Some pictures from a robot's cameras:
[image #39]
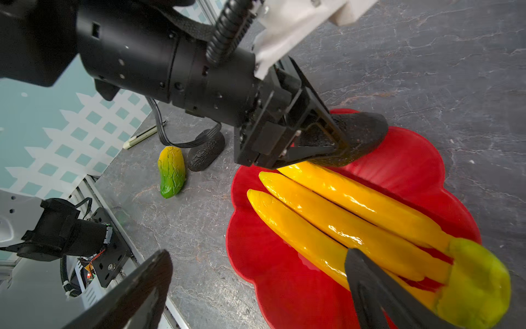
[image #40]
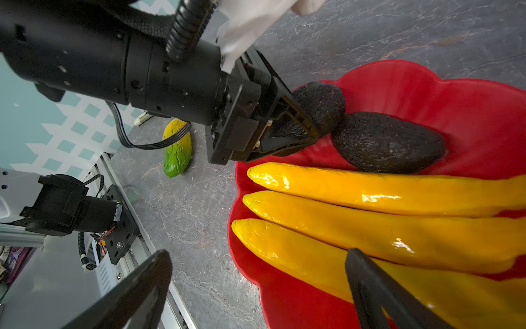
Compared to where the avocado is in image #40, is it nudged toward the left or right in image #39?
left
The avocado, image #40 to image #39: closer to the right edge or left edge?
left edge
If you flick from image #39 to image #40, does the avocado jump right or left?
right
